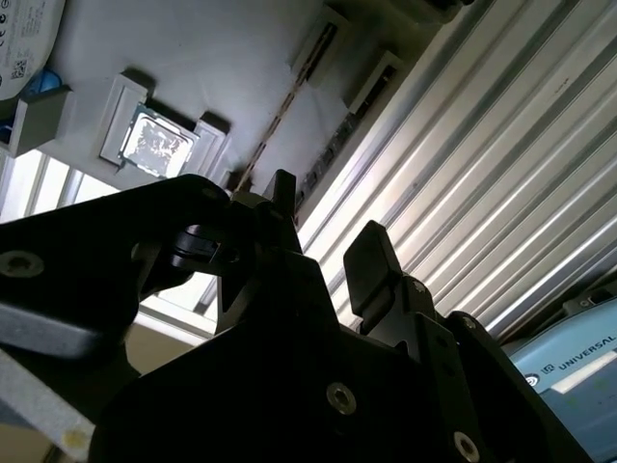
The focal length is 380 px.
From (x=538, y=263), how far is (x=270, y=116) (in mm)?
231

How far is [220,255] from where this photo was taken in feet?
0.34

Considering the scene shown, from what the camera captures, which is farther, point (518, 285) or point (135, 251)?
point (518, 285)

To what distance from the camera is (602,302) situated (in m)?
0.28

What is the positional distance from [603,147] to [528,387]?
0.736 ft

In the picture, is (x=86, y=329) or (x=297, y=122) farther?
(x=297, y=122)

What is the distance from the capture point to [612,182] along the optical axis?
258mm

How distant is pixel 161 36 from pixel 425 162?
0.565ft

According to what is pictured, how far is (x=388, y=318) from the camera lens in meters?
0.11

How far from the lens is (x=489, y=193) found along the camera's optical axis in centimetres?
26.1

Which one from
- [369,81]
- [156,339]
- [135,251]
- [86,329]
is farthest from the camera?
[156,339]

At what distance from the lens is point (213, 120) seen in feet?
0.73

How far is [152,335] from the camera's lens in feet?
1.06

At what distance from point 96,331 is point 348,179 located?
20.8 cm

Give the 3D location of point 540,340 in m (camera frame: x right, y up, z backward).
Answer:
(0.177, -0.084, -0.286)

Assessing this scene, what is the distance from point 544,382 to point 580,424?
0.310ft

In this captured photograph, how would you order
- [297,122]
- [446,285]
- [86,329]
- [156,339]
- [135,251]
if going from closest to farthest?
[86,329]
[135,251]
[297,122]
[446,285]
[156,339]

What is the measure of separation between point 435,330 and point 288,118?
0.17 m

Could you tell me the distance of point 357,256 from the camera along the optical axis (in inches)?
5.75

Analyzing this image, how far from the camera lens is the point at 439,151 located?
9.64 inches

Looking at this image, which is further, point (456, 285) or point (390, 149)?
point (456, 285)

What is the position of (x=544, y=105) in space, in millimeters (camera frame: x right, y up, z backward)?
(145, 77, -231)

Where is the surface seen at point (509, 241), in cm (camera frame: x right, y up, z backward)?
(15.0, -0.8, -28.1)
